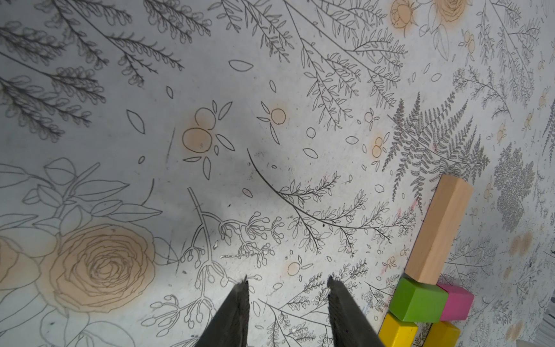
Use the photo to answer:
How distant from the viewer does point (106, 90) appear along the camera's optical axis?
0.276 ft

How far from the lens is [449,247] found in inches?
7.30

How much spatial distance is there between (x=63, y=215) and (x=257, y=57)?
0.330 feet

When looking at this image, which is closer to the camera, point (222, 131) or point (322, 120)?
point (222, 131)

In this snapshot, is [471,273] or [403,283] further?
[471,273]

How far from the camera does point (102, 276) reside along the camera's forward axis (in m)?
0.097

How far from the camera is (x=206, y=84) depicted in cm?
9.7

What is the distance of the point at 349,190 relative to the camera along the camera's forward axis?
145 mm

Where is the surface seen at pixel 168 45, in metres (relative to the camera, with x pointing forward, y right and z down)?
(0.089, -0.044, -0.049)

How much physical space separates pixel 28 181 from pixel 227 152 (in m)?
0.071

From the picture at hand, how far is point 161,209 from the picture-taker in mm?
100

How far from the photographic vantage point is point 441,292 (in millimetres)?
195

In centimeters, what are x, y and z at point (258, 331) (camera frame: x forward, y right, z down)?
(13.6, -1.1, 9.1)

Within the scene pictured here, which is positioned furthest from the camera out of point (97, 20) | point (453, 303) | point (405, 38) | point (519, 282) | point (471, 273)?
point (519, 282)

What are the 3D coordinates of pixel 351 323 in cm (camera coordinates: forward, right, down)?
(7.0, 2.4, 4.5)

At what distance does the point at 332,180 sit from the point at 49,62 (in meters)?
0.135

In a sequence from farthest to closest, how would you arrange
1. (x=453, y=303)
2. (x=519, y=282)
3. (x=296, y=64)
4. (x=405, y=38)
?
1. (x=519, y=282)
2. (x=453, y=303)
3. (x=405, y=38)
4. (x=296, y=64)

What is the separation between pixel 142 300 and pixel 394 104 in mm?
180

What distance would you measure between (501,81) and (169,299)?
12.30 inches

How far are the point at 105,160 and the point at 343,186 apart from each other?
0.408ft

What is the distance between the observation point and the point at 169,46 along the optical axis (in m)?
0.089

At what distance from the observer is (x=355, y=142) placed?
0.139 m

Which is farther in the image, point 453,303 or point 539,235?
point 539,235
